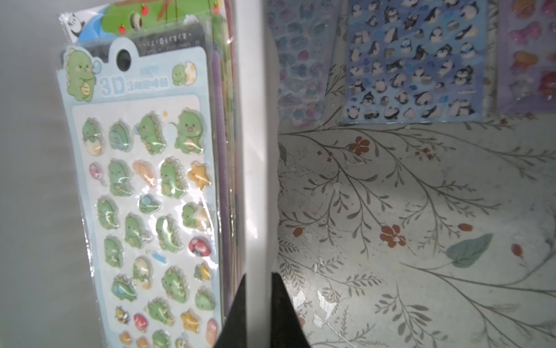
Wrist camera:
From point column 199, row 28, how far is point column 216, row 283? Use cm.
around 14.9 centimeters
From point column 311, row 339, how far is point column 479, row 68? Use cm.
around 25.4 centimeters
From point column 199, row 294, how far is point column 131, row 133? Use cm.
around 11.4 centimeters
between point column 131, row 133 and point column 479, row 68 which is further from camera
point column 479, row 68
